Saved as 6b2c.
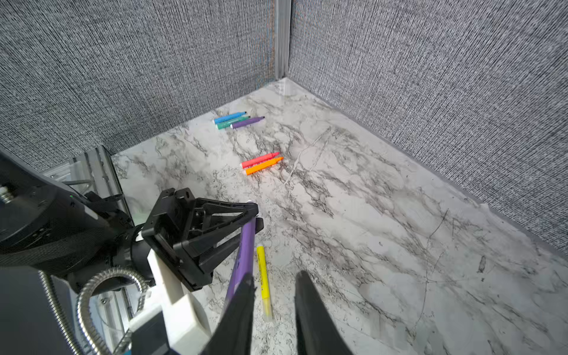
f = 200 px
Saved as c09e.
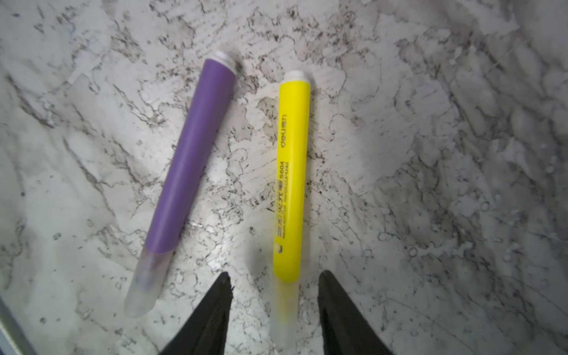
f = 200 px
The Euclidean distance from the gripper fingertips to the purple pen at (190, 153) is 0.073 metres.
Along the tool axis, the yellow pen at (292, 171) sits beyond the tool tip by 0.023 metres.
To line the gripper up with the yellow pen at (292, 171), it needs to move 0.007 metres to the right.
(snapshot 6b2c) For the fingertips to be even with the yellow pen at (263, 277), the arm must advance 0.202 metres.
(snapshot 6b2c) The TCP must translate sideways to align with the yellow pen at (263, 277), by 0.028 metres to the left.
